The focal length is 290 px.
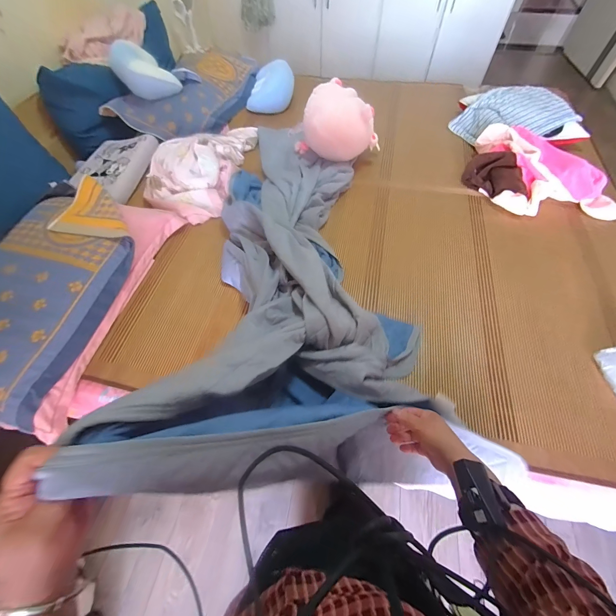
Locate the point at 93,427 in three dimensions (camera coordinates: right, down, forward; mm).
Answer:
(-206, 115, 281)

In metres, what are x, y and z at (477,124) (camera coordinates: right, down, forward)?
(0.675, -0.733, 1.170)

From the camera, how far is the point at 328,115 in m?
0.993

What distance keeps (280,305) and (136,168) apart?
842mm

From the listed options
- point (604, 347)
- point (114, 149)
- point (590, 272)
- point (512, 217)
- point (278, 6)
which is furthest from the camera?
point (278, 6)

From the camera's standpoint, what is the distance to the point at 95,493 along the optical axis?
249 mm

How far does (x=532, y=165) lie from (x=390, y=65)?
1732mm

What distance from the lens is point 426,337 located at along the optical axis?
77.5 cm

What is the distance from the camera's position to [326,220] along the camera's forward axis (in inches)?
39.37

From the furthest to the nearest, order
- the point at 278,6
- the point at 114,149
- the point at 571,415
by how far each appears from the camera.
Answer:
the point at 278,6 > the point at 114,149 > the point at 571,415

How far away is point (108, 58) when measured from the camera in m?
1.178

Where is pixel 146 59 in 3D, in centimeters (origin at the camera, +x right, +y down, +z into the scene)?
(-63.1, -97.1, 114.7)

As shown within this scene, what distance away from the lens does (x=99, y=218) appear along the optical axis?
86.2cm

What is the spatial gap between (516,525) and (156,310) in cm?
86.6

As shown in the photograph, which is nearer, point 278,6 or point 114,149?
point 114,149

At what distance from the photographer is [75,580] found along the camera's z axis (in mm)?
271

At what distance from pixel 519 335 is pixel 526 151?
717mm

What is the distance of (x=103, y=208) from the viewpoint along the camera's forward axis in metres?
0.882

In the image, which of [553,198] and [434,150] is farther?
[434,150]

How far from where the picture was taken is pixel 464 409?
0.699 m

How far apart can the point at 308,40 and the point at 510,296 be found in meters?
2.425

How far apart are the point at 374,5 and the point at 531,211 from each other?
1.940 meters

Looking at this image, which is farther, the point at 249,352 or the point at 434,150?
the point at 434,150
